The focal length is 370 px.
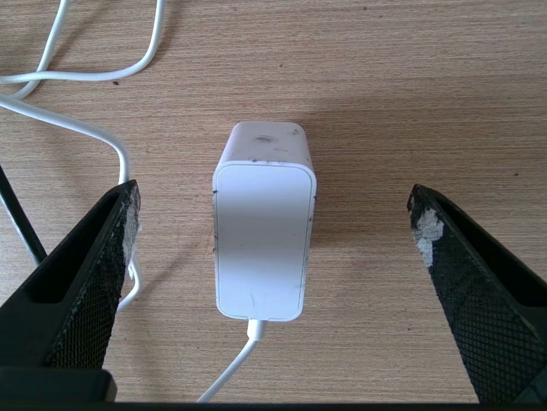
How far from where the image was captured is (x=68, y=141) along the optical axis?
154 millimetres

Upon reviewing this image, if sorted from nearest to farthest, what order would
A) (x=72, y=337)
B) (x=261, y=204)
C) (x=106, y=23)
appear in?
(x=72, y=337) < (x=261, y=204) < (x=106, y=23)

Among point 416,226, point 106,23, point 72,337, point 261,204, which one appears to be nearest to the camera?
point 72,337

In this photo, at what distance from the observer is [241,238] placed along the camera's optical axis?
10.4 cm

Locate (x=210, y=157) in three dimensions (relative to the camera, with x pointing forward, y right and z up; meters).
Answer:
(0.157, -0.027, 0.020)

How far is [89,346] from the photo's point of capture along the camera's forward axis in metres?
0.076

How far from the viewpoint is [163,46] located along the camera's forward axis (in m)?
0.152

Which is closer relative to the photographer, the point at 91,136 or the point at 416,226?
the point at 416,226

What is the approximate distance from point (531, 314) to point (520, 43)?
131mm

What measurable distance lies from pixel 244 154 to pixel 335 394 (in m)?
0.126

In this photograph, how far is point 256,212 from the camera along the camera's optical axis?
3.98 inches

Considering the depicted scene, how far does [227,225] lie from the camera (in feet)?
0.338

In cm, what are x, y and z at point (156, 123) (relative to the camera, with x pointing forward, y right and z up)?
(15.4, -5.0, 3.5)

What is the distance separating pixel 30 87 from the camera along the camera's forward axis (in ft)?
0.492

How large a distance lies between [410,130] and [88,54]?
0.456 feet

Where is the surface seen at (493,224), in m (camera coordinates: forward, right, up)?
(0.165, 0.094, -0.008)

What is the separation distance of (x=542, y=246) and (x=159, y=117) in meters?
0.173

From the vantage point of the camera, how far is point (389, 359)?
168 mm

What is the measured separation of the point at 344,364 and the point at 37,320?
0.450 feet

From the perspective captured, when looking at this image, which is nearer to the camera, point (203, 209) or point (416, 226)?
point (416, 226)

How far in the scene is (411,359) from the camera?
168 mm

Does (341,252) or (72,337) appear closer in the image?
(72,337)

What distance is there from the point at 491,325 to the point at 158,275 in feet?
0.411
